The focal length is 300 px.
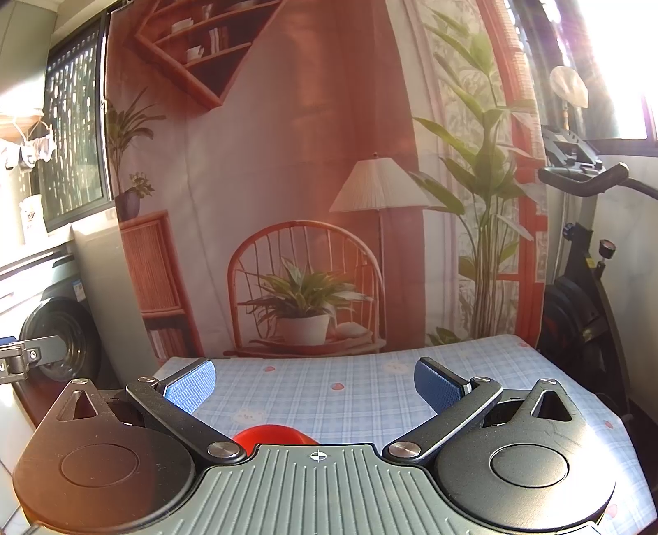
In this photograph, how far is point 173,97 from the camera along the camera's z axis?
67.1 cm

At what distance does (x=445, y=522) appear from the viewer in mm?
36

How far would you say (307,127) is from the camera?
0.68 metres

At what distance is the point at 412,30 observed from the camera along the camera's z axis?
559 mm

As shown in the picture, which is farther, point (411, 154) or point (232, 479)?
point (411, 154)

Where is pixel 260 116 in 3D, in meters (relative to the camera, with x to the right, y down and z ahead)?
(-0.137, -0.423, 0.676)

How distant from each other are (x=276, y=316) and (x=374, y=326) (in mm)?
274

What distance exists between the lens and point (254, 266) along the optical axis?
803 millimetres

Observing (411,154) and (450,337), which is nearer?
(411,154)

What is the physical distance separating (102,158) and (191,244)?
1.17 metres

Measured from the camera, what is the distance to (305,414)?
551 millimetres

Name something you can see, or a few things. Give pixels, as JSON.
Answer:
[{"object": "exercise bike", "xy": [583, 263]}, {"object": "red round dish", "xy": [273, 437]}]

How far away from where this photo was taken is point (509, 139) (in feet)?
2.06

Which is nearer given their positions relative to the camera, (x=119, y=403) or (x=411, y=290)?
(x=119, y=403)

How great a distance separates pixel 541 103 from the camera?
63.9 centimetres

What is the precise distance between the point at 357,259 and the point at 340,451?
2.405 feet

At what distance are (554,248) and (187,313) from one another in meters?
1.18

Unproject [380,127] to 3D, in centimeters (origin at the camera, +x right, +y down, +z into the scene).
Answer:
(15.8, -38.2, 66.1)
